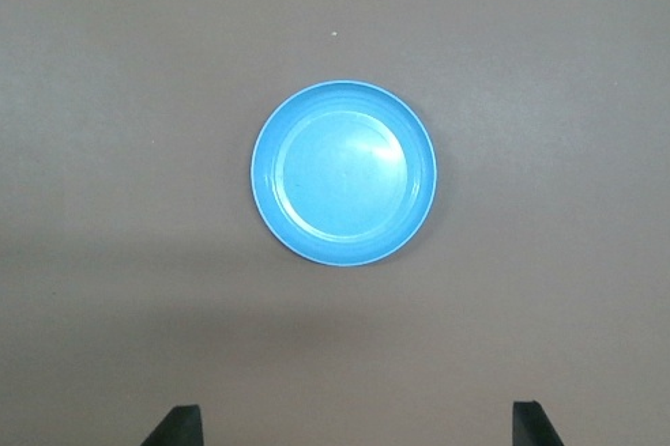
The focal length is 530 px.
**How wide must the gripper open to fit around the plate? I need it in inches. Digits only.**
7.8

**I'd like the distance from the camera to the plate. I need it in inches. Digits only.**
22.7

